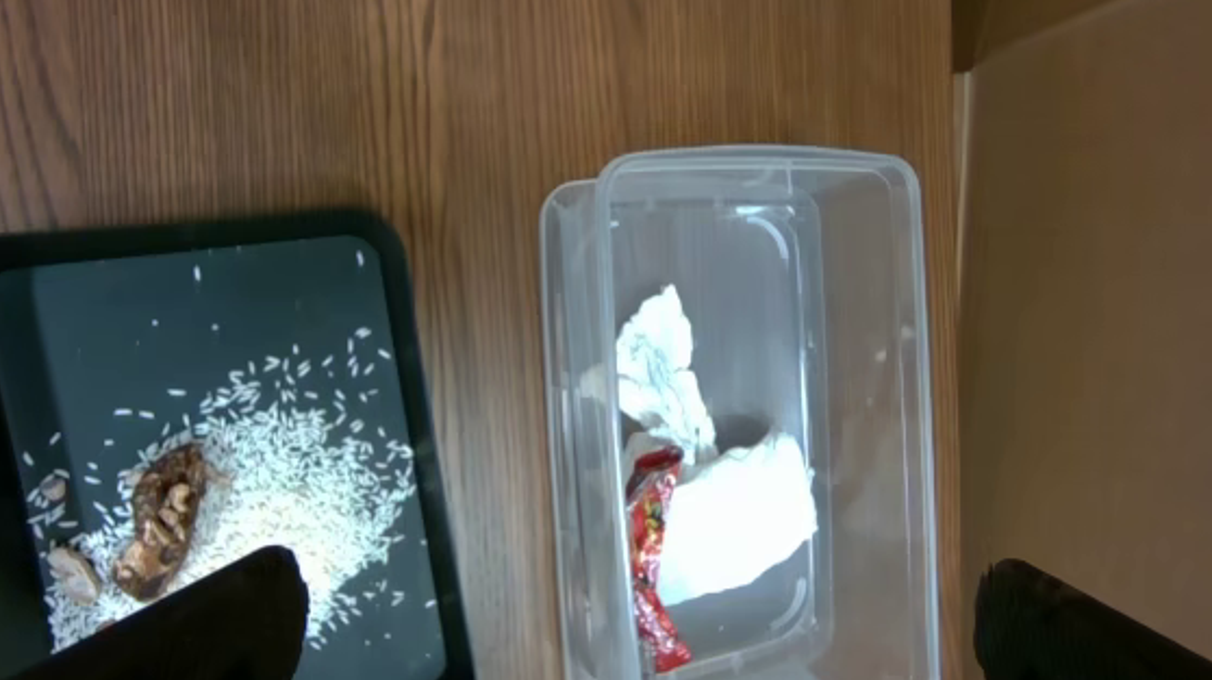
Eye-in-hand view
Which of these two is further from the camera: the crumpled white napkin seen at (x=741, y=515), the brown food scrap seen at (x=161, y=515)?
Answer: The crumpled white napkin.
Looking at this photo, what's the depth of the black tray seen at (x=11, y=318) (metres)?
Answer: 0.308 m.
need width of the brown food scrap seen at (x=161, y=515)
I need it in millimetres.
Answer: 28 mm.
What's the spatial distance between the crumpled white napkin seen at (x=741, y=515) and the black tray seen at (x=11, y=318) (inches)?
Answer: 14.6 in.
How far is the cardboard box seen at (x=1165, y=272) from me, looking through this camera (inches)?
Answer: 17.1 in.
